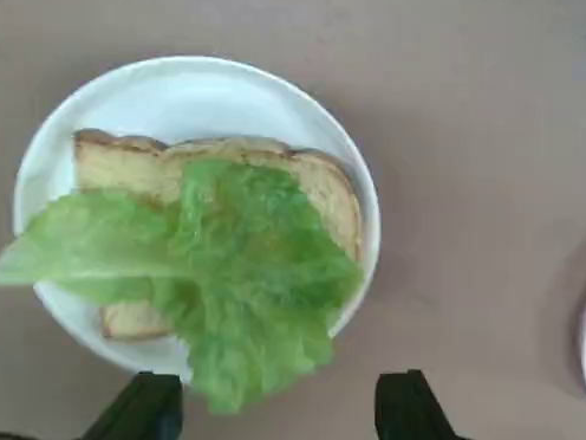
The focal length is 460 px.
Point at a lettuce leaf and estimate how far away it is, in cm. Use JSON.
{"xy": [238, 261], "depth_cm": 22.1}
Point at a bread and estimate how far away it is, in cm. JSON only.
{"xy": [143, 166], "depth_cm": 21.7}
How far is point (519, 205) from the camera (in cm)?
26.9
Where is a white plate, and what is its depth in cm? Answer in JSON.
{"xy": [171, 98], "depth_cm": 22.2}
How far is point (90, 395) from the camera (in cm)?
29.5
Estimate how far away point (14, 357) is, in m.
0.278
